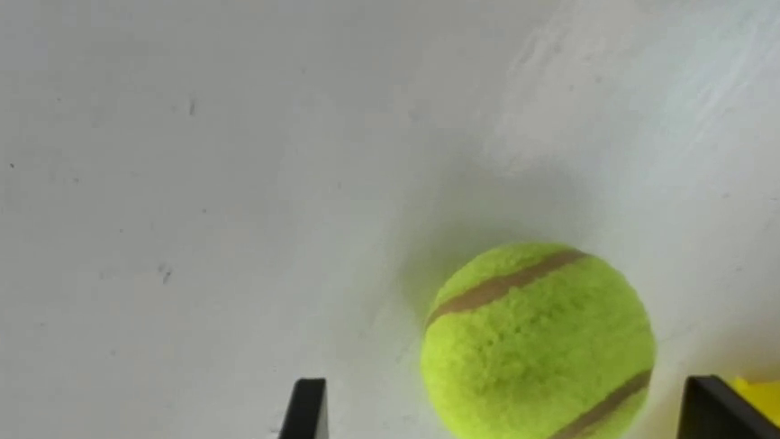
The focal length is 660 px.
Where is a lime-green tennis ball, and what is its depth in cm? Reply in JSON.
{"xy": [538, 354], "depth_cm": 16.8}
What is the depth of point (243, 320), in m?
0.22
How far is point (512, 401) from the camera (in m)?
0.17
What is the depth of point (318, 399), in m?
0.14
